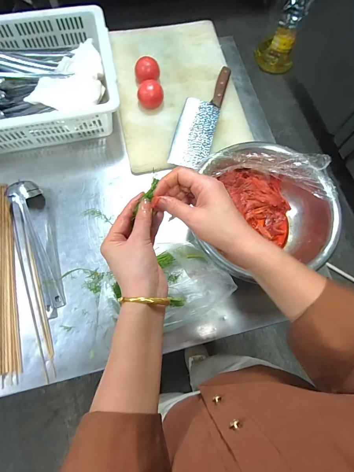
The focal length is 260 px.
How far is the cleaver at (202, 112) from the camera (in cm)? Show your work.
Edges: (223, 66), (196, 169)
True size ~ 26.4 cm
Apparent size = sqrt((223 - 196)**2 + (169 - 66)**2) = 106 px
Distance = focal length * true size / apparent size = 260 * 26.4 / 106 = 64.8 cm
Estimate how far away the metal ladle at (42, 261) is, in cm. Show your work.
Edges: (22, 180), (52, 318)
True size ~ 28.8 cm
Apparent size = sqrt((52 - 22)**2 + (318 - 180)**2) = 141 px
Distance = focal length * true size / apparent size = 260 * 28.8 / 141 = 53.1 cm
